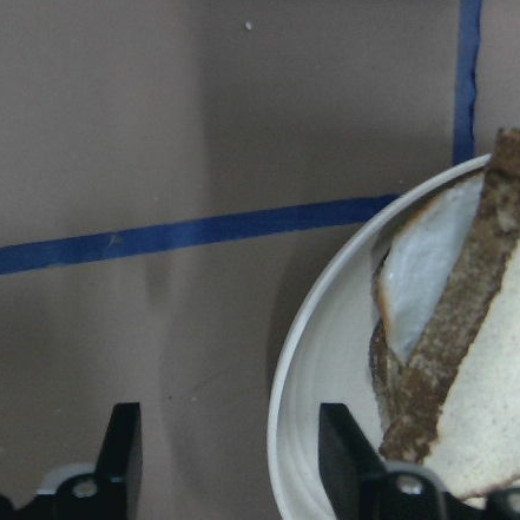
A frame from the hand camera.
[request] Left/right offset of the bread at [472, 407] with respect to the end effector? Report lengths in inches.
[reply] 3.2 in right
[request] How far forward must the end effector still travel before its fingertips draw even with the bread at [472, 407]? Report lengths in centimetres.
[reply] ~2.1 cm
